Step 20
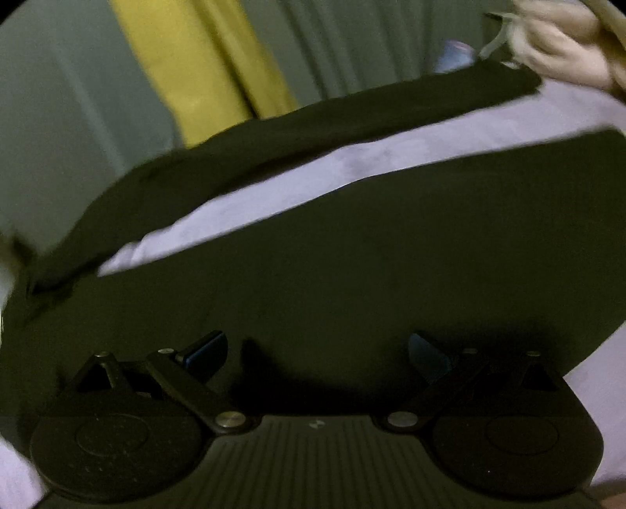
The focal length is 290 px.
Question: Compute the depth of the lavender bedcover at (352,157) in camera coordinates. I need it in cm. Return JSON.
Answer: {"answer_cm": 21}

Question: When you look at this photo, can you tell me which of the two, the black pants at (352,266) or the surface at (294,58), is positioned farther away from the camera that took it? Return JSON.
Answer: {"answer": "surface at (294,58)"}

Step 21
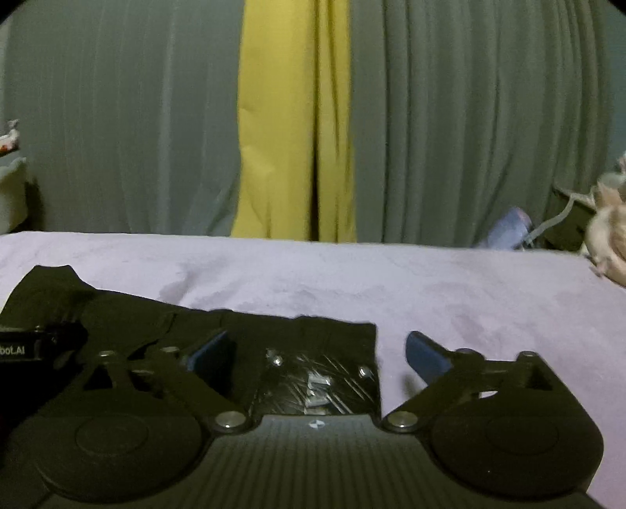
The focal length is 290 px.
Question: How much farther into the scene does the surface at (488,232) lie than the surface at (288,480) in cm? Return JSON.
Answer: {"answer_cm": 104}

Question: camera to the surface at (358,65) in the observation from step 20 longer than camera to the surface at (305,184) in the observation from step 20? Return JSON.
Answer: {"answer": true}

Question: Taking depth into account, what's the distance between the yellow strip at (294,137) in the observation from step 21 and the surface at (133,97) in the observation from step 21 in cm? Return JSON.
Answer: {"answer_cm": 64}

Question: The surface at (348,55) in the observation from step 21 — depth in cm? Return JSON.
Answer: {"answer_cm": 74}

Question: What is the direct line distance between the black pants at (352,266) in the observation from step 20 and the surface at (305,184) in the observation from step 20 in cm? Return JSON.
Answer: {"answer_cm": 8}

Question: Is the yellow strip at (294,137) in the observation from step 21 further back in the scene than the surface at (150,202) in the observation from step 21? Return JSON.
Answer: {"answer": false}

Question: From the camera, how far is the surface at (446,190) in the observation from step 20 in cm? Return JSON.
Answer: {"answer_cm": 17}

